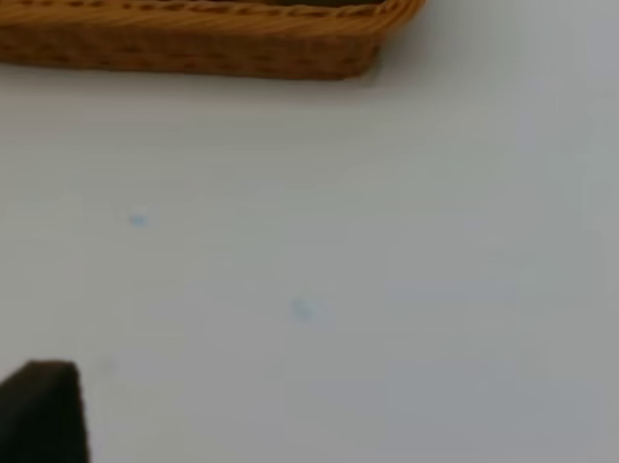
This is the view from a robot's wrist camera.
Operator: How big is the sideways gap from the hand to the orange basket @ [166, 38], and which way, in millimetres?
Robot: left by 121 millimetres
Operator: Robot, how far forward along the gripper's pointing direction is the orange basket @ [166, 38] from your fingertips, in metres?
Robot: about 0.40 metres
